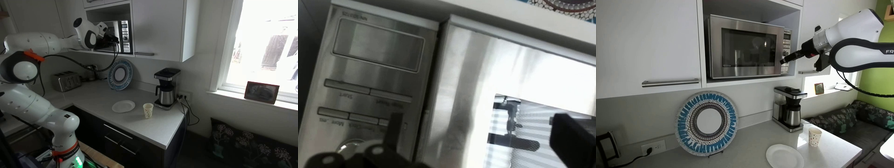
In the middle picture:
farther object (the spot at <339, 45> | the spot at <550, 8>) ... the spot at <550, 8>
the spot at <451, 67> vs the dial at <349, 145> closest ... the dial at <349, 145>
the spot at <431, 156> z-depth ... 21.5 cm
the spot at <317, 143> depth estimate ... 19.2 cm
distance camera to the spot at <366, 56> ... 20.9 cm
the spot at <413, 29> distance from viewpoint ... 22.2 cm
